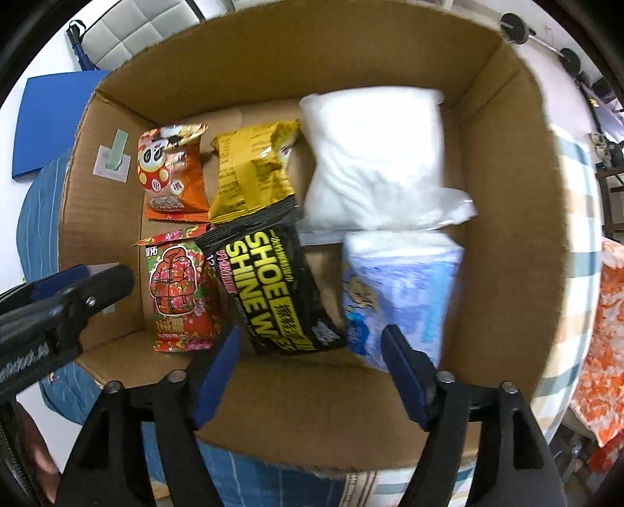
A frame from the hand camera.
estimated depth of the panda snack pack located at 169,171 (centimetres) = 13.9
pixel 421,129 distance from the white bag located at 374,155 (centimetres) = 3.5
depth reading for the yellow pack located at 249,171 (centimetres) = 14.2
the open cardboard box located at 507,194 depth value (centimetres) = 12.7
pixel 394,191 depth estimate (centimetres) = 11.7
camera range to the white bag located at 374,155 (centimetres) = 11.5
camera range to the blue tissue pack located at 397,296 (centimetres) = 12.3
